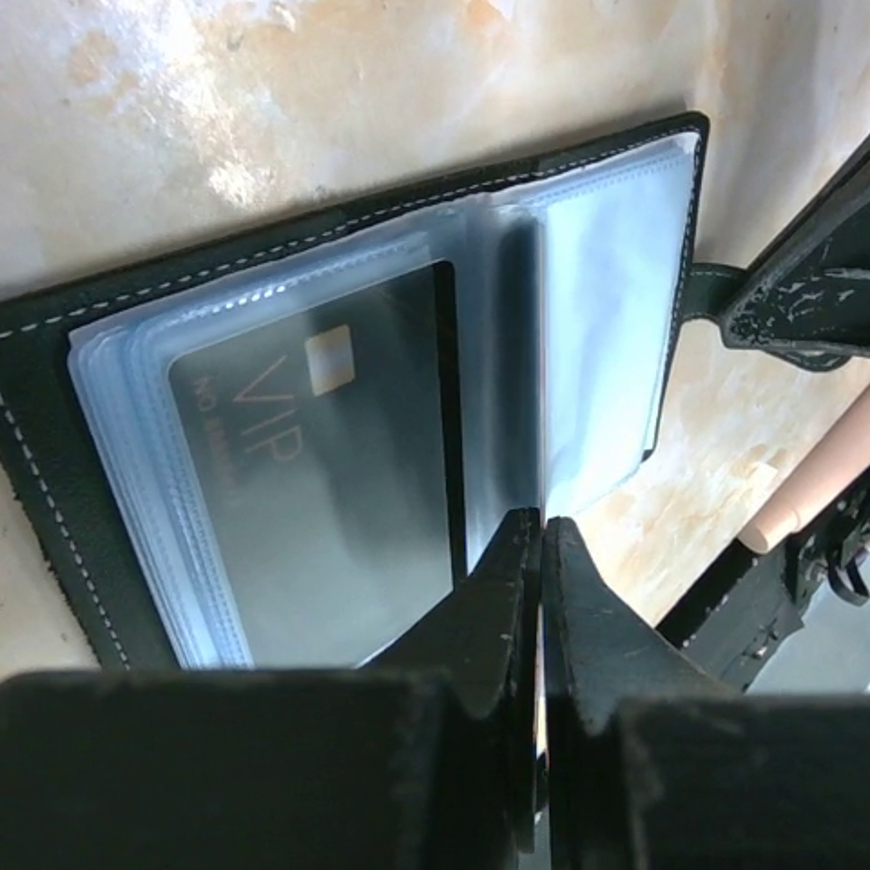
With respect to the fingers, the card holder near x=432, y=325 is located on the left.
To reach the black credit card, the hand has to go left.
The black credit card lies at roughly six inches from the camera.
